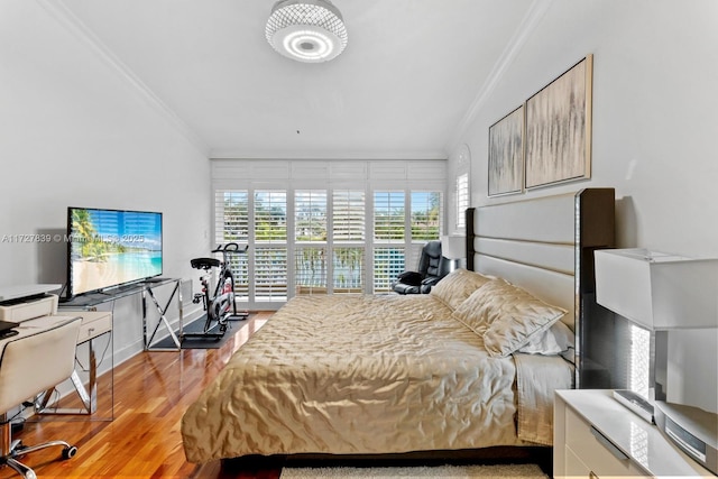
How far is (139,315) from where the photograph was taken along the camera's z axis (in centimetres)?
375

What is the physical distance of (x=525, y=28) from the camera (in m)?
2.51

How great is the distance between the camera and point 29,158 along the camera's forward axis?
2430 millimetres

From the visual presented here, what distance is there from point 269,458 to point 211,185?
4349 millimetres

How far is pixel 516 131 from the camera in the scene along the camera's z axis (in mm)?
2850

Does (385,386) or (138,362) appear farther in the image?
(138,362)

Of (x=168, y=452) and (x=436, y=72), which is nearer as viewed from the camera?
(x=168, y=452)

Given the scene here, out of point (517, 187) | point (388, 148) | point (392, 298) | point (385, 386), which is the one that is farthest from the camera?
point (388, 148)

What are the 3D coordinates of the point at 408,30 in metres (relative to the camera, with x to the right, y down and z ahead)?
(0.39, -1.65, 2.71)

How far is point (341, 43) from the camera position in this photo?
238 centimetres

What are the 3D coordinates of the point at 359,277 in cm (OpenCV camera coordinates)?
(1, 60, 539)

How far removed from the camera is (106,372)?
3168mm

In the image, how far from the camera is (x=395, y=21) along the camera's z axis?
8.60 feet

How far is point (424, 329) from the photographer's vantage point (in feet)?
7.89

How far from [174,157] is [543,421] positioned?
4585 mm

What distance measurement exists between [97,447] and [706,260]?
3.11 metres

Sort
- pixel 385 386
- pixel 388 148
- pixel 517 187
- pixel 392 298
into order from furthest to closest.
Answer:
pixel 388 148
pixel 392 298
pixel 517 187
pixel 385 386

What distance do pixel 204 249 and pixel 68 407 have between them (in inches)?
111

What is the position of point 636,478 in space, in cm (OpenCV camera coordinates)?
(84, 72, 104)

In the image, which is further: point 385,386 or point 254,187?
point 254,187

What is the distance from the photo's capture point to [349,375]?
5.92ft

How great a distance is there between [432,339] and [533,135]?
67.0 inches

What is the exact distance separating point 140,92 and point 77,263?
192 centimetres
